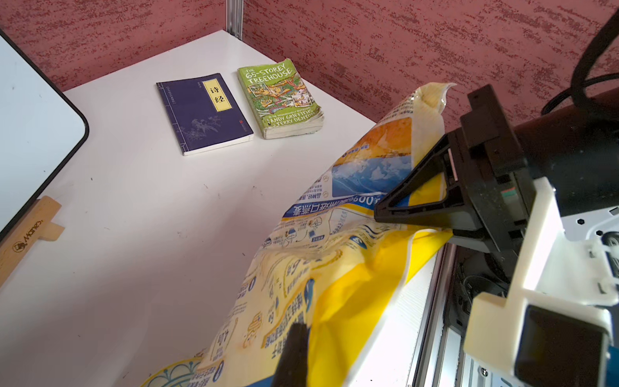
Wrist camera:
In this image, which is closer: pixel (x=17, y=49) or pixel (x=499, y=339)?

pixel (x=499, y=339)

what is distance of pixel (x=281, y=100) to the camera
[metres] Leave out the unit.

0.556

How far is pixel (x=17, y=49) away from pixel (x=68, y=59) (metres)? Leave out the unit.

0.205

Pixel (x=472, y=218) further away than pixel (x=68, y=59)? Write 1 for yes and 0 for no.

0

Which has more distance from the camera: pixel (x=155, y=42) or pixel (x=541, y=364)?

pixel (x=155, y=42)

